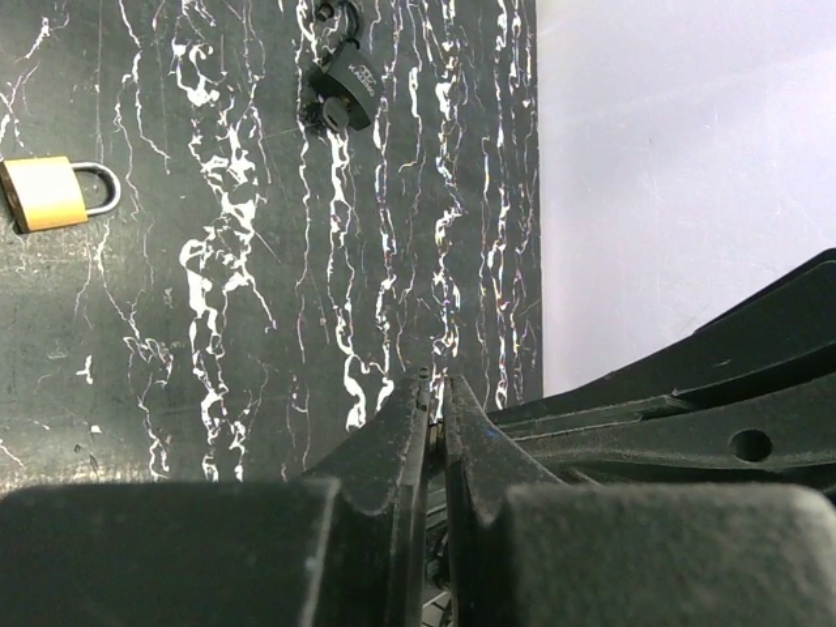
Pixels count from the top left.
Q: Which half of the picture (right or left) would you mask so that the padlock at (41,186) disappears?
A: Left
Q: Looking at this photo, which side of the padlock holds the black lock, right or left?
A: Right
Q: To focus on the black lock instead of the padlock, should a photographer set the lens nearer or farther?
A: Farther
